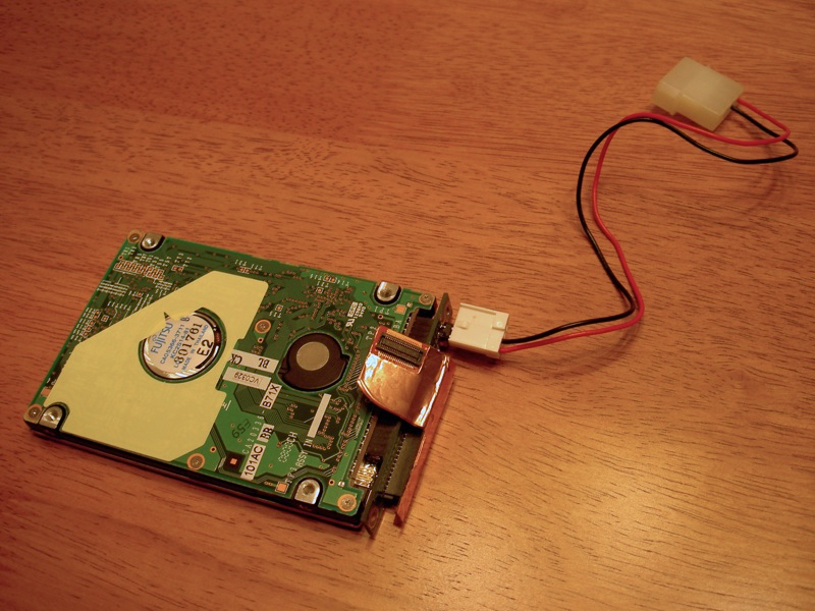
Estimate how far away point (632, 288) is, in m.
0.262
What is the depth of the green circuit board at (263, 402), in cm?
26.1
